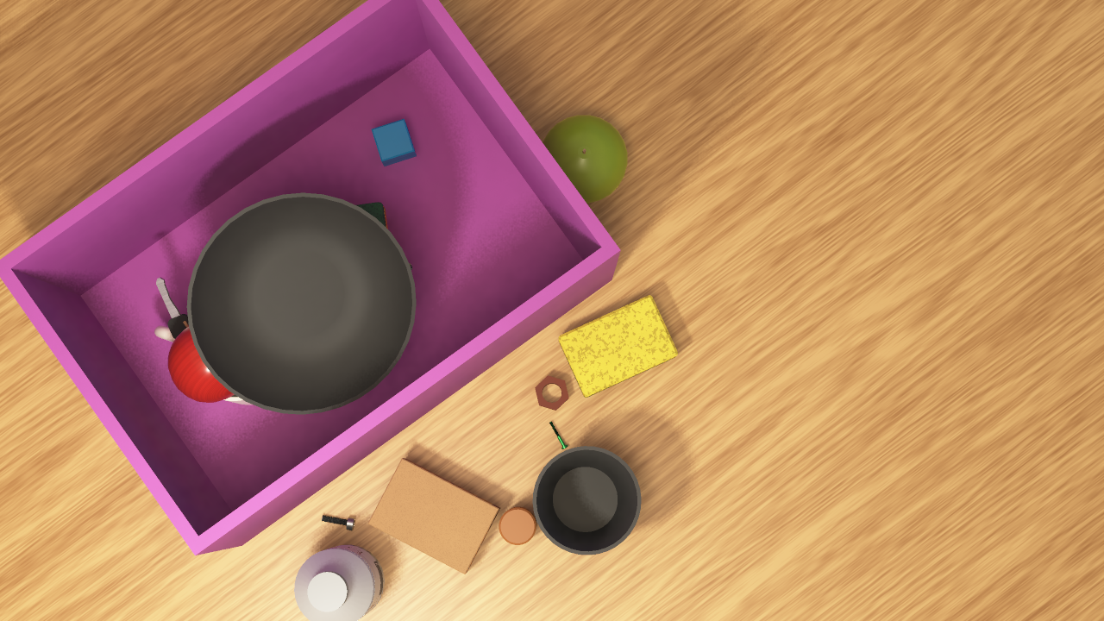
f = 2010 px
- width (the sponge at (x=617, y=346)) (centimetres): 6
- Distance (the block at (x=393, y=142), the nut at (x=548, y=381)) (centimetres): 24
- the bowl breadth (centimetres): 17
